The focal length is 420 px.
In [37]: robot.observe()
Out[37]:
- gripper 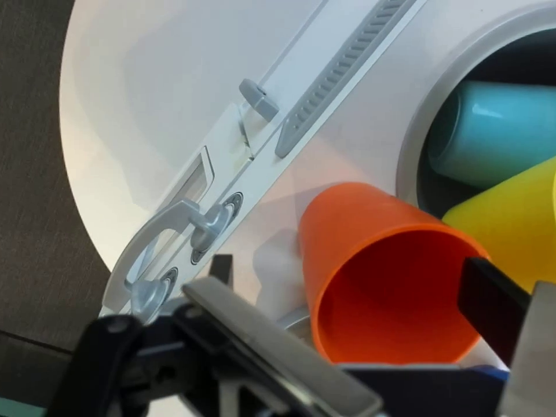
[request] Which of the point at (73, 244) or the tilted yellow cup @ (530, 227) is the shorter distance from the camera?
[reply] the tilted yellow cup @ (530, 227)
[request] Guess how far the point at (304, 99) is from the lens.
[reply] approximately 28.5cm
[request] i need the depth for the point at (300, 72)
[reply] approximately 35.9cm
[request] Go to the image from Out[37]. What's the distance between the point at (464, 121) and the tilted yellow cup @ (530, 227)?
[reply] approximately 7.8cm
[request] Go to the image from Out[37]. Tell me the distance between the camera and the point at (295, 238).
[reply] approximately 24.3cm
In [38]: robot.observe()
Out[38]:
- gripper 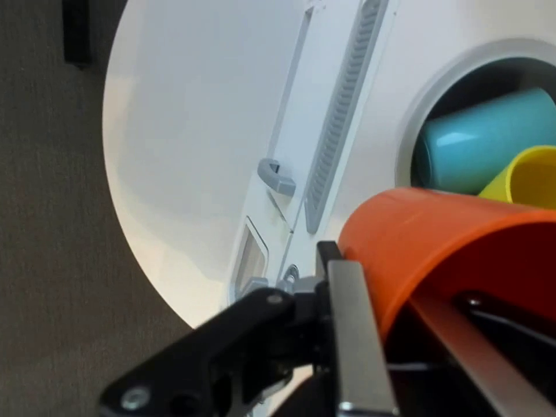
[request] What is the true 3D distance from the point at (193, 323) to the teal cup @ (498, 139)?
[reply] approximately 63.6cm
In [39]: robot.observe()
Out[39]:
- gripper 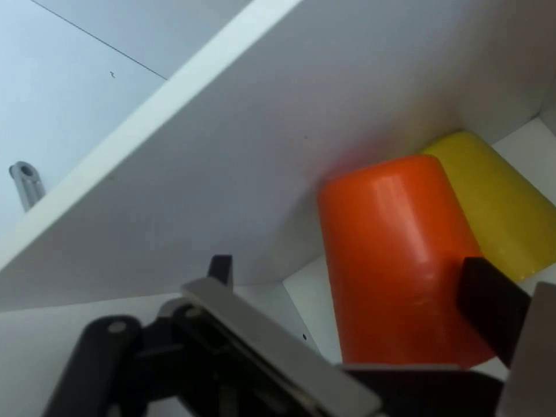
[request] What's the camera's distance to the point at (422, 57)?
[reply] approximately 15.0cm
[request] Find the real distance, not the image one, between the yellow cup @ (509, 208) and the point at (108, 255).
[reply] approximately 18.7cm
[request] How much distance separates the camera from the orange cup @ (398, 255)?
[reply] approximately 17.1cm
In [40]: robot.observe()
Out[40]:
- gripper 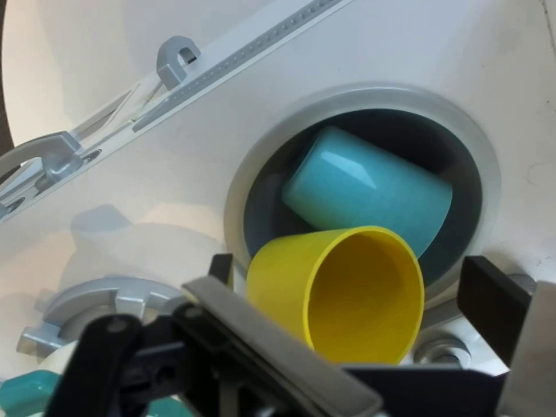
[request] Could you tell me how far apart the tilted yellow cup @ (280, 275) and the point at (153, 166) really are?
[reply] approximately 9.2cm
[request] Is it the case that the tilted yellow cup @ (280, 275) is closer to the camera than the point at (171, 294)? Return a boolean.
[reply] true
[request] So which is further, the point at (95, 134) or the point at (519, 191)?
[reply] the point at (95, 134)
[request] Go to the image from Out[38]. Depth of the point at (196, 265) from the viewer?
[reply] approximately 75.5cm
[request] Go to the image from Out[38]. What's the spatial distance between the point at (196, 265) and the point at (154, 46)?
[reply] approximately 36.8cm
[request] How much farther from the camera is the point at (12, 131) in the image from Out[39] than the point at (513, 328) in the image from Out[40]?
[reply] 8.9cm
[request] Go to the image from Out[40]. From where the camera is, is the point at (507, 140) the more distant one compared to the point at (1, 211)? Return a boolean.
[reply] false
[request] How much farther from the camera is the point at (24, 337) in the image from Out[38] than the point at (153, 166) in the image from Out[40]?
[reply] 125.4cm
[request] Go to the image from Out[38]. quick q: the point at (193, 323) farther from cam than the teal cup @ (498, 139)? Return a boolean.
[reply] true
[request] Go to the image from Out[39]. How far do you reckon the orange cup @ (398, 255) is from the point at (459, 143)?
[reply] approximately 9.8cm
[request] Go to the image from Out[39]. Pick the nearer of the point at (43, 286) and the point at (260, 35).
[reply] the point at (260, 35)
